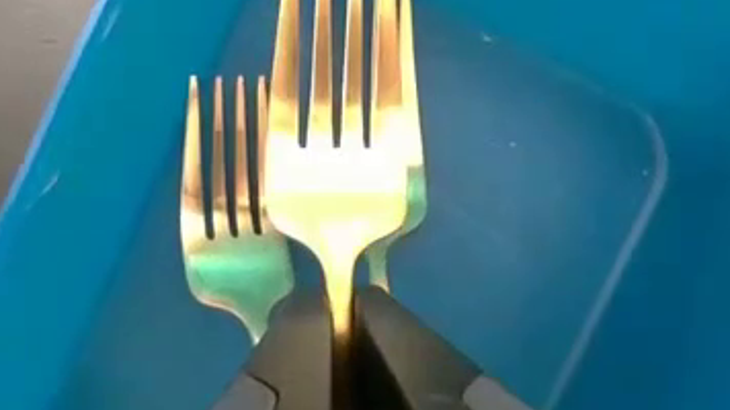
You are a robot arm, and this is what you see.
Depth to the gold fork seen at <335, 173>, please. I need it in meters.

0.114 m

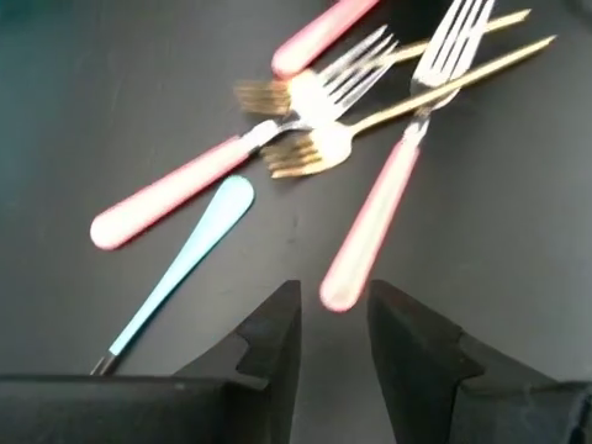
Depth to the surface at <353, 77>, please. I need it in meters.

0.232 m

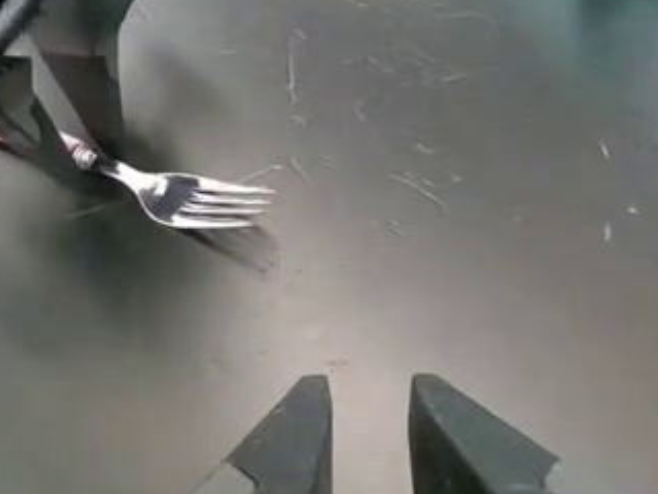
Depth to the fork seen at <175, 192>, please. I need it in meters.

0.306 m

